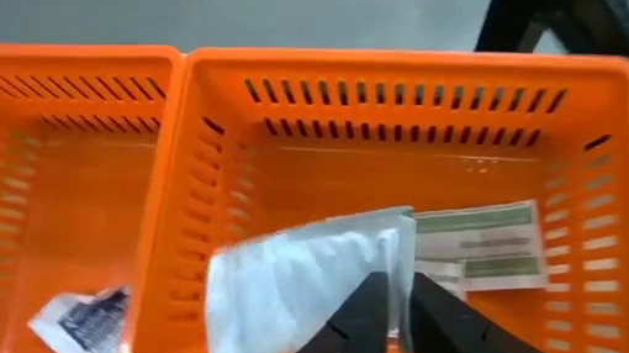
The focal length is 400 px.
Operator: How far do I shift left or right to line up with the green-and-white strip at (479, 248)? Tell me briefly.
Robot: Should be 3.5 cm to the right.
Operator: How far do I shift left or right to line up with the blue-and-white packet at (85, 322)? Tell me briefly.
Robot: Should be 13.4 cm to the left.
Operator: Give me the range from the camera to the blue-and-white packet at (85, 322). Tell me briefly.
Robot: The depth is 17.5 cm.
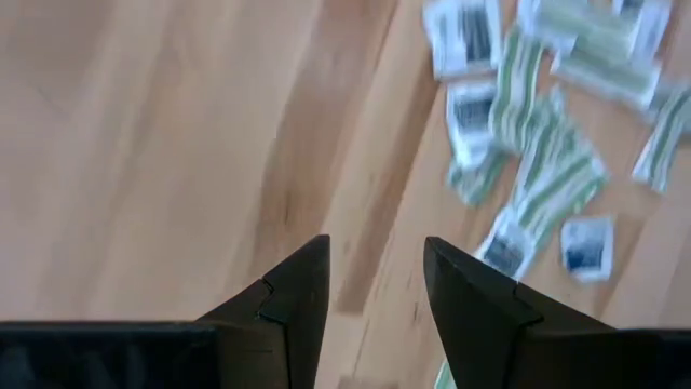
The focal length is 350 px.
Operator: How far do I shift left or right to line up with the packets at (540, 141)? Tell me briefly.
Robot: Should be 12.7 cm to the right.
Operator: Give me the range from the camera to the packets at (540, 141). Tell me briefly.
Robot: The depth is 24.9 cm.
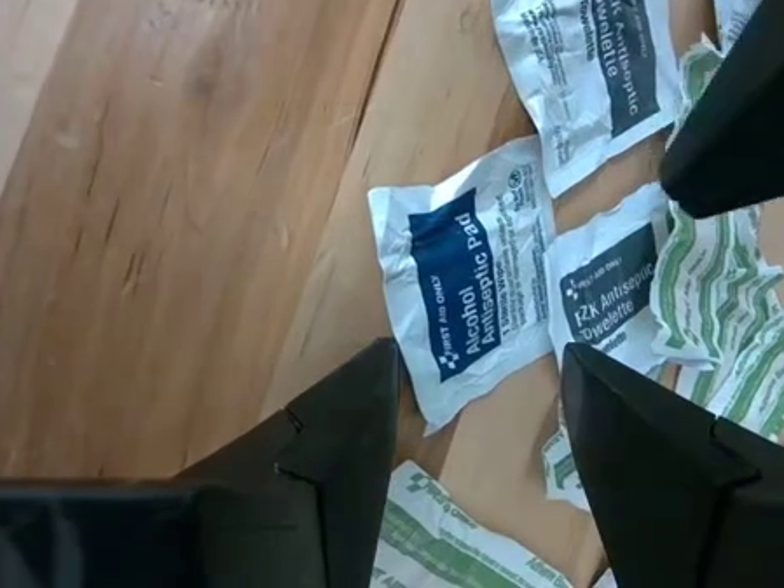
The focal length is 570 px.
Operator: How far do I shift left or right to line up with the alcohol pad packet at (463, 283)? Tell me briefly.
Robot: Should be 0.4 cm to the left.
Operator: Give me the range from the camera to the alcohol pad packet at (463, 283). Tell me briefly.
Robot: The depth is 10.8 cm.
